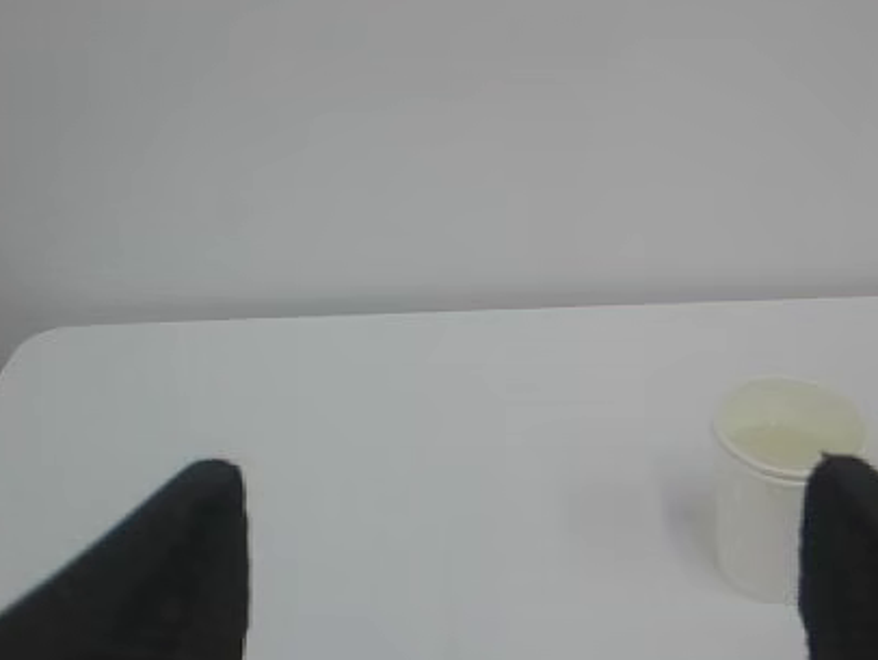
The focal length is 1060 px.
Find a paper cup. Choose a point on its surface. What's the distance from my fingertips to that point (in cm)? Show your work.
Where the fingertips would meet: pixel (526, 537), depth: about 12.0 cm
Paper cup: pixel (777, 427), depth: about 52.4 cm
Forward = object depth - fingertip depth = 52.4 - 12.0 = 40.4 cm
Right of the fingertips: about 13.1 cm
Down from the fingertips: about 5.2 cm
Distance = sqrt(forward^2 + right^2 + down^2) = sqrt(40.4^2 + 13.1^2 + 5.2^2) = 42.8 cm
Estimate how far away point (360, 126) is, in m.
0.677
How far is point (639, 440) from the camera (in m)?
0.606
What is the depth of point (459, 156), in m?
0.691
